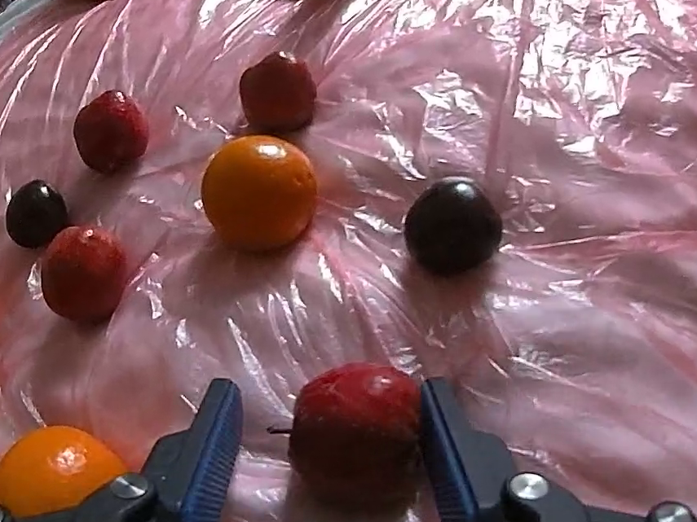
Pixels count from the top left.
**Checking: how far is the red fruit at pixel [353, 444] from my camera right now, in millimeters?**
About 99 mm

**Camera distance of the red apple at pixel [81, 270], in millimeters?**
About 149 mm

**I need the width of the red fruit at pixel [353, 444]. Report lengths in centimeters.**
About 2.8 cm

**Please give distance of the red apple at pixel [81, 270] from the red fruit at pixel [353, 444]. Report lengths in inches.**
About 4.1 in

